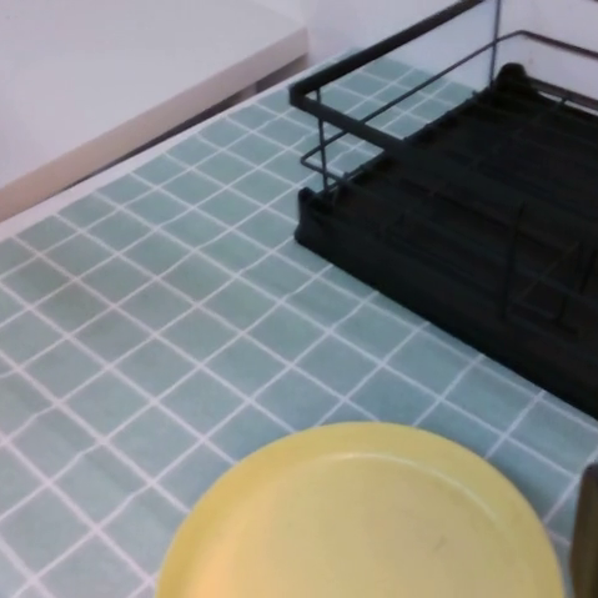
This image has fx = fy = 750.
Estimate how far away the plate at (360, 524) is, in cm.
40.0
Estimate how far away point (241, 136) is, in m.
0.720
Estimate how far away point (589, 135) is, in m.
0.667
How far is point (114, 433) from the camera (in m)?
0.479
